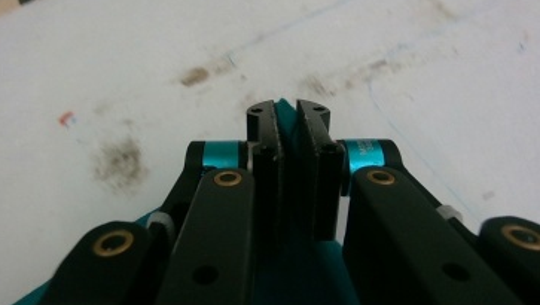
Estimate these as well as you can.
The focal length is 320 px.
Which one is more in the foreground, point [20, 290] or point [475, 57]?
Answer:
Point [20, 290].
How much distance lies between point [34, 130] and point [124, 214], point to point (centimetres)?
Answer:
8.5 cm.
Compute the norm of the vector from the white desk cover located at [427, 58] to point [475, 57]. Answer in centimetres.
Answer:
2.5 cm.
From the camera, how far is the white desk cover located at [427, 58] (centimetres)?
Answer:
18.4 cm.
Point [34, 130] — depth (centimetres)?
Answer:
18.4 cm.
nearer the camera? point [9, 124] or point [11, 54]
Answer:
Point [9, 124].
